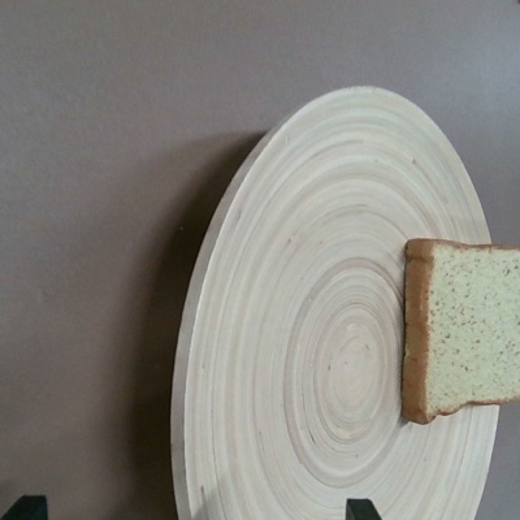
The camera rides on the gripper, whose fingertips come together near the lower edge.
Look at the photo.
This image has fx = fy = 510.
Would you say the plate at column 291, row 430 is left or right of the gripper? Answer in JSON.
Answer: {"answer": "right"}
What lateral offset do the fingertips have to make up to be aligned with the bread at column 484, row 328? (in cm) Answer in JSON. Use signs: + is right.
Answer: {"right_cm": 17.8}
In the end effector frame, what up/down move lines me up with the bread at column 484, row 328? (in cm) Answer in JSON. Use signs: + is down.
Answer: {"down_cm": -4.0}
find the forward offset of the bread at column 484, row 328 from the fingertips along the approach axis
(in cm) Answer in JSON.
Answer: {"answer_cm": 17.1}
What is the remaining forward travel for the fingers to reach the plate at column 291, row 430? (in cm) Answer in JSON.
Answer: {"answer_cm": 8.5}
